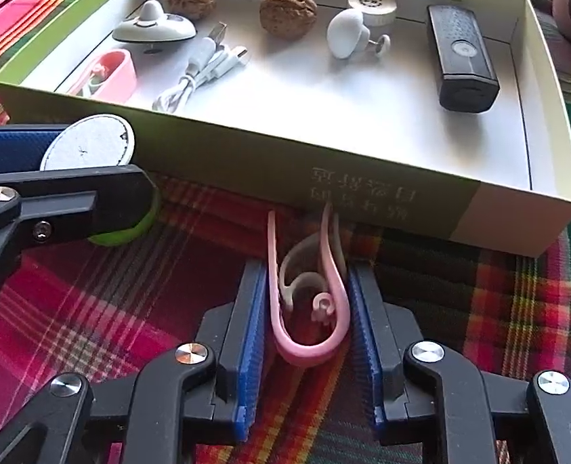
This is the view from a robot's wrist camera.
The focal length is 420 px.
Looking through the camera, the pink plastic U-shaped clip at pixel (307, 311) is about 11.9 cm away.
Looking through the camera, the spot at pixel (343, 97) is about 18.0 cm away.
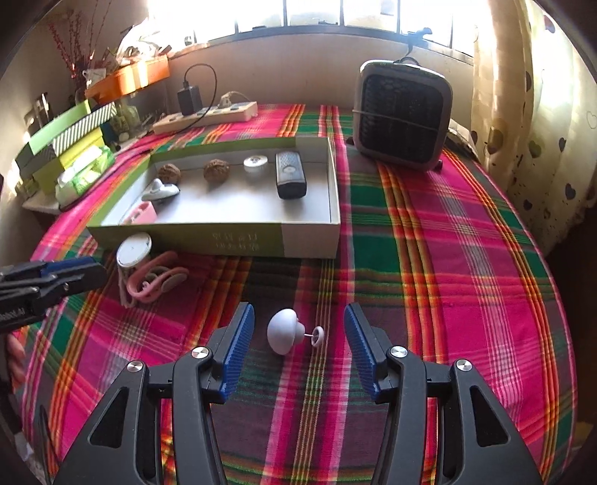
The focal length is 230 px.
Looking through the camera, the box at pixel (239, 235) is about 15.3 cm away.
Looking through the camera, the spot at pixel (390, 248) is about 17.4 cm away.
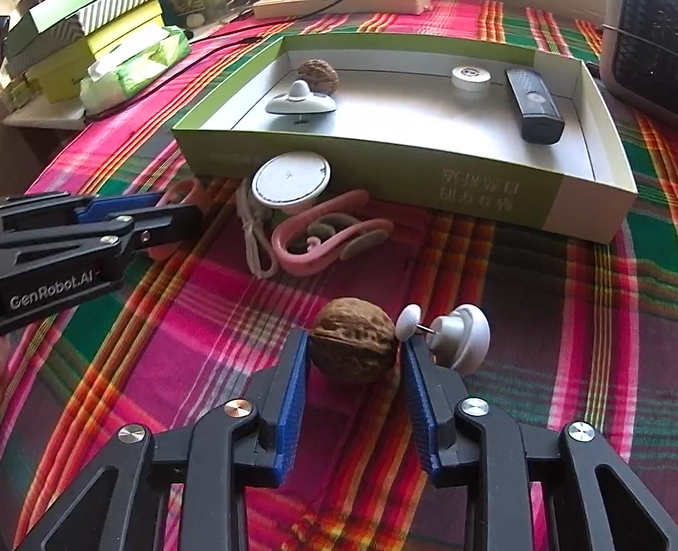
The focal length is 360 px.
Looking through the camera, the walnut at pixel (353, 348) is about 11.0 cm away.
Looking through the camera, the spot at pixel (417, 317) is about 11.1 cm away.
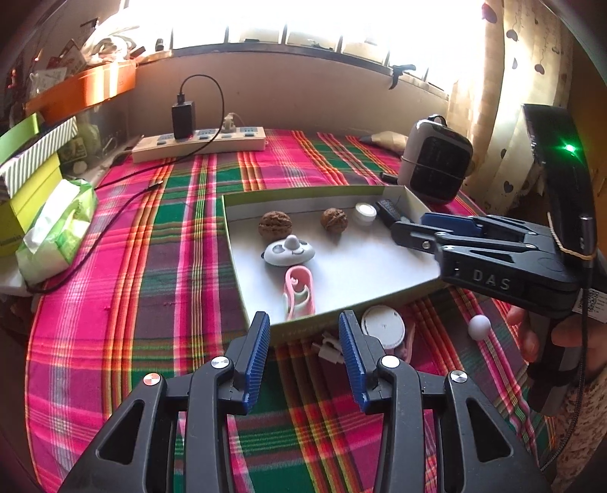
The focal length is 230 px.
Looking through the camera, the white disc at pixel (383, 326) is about 15.2 cm away.
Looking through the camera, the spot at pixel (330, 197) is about 26.8 cm away.
